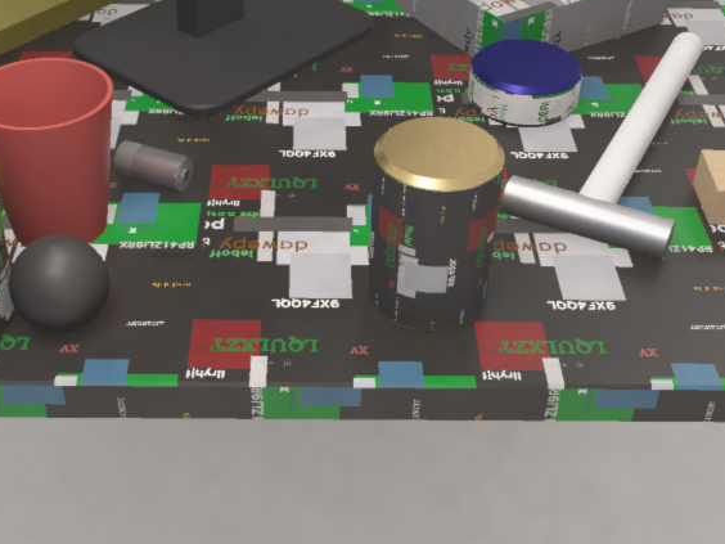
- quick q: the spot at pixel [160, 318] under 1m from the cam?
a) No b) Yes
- b) Yes
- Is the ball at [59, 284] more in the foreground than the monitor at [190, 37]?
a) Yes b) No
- a) Yes
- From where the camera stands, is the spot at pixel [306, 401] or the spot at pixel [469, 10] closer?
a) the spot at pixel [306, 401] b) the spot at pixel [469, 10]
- a) the spot at pixel [306, 401]
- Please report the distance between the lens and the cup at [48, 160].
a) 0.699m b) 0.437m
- a) 0.699m
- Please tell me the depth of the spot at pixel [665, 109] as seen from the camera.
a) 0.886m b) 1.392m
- a) 0.886m
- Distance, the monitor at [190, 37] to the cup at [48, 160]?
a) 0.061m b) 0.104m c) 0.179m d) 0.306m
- d) 0.306m
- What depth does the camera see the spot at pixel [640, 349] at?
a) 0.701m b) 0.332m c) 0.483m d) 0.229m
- a) 0.701m
